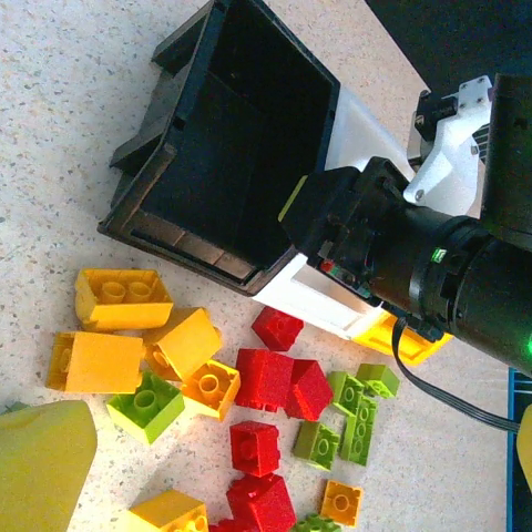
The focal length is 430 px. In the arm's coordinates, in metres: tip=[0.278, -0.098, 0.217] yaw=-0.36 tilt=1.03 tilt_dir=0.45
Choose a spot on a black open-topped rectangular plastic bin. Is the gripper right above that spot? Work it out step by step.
Black open-topped rectangular plastic bin: at (237, 133)
Spot straight below the gripper: (16, 379)
Offset right in the picture ≈ 0.137 m
Offset up in the picture ≈ 0.195 m
Picture right, in the arm's axes = (cos(yaw), sin(yaw)) = (cos(-0.36), sin(-0.36)) = (0.936, -0.352)
Picture up, in the arm's axes = (-sin(yaw), cos(yaw)) = (0.352, 0.936)
Move = offset right × picture right + offset up × picture up = 0.137 × (0.936, -0.352) + 0.195 × (0.352, 0.936) = (0.197, 0.134) m
Goal = tip + move = (0.278, -0.098) + (0.197, 0.134) = (0.475, 0.036) m
Length of the move = √(0.197² + 0.134²) = 0.238 m
Lined up (within 0.02 m)? 0.238 ≥ 0.02, so no
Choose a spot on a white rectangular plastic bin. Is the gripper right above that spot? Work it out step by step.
White rectangular plastic bin: at (316, 299)
Spot straight below the gripper: (16, 379)
Offset right in the picture ≈ 0.194 m
Offset up in the picture ≈ 0.058 m
Picture right, in the arm's axes = (cos(yaw), sin(yaw)) = (cos(-0.36), sin(-0.36)) = (0.936, -0.352)
Picture up, in the arm's axes = (-sin(yaw), cos(yaw)) = (0.352, 0.936)
Move = offset right × picture right + offset up × picture up = 0.194 × (0.936, -0.352) + 0.058 × (0.352, 0.936) = (0.202, -0.014) m
Goal = tip + move = (0.278, -0.098) + (0.202, -0.014) = (0.480, -0.112) m
Length of the move = √(0.202² + (-0.014)²) = 0.202 m
Lined up (within 0.02 m)? 0.202 ≥ 0.02, so no
